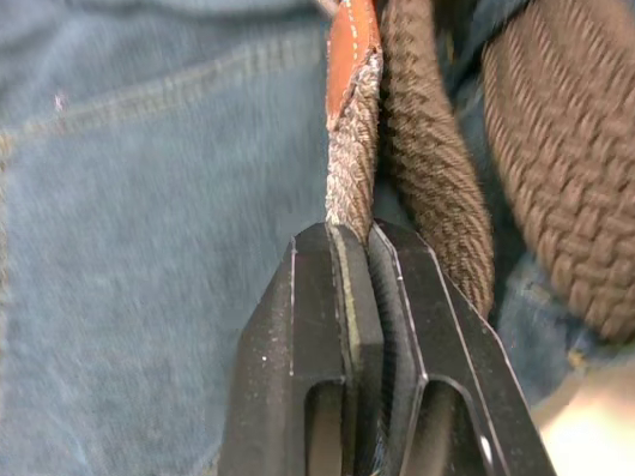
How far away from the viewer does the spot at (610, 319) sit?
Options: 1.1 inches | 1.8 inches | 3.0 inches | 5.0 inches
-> 3.0 inches
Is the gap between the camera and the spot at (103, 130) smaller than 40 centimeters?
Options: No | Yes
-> Yes
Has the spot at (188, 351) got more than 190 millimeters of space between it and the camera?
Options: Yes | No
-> No
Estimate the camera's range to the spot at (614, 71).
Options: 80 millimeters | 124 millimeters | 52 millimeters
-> 80 millimeters
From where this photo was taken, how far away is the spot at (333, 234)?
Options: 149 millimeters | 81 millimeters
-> 81 millimeters
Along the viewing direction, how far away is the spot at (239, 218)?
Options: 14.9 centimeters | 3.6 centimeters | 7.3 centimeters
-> 14.9 centimeters
